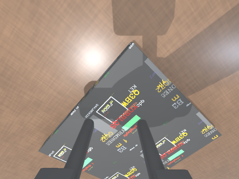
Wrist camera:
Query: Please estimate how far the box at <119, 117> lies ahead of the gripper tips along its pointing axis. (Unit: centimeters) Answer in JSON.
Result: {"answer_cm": 3}
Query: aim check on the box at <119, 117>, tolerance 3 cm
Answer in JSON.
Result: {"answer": true}
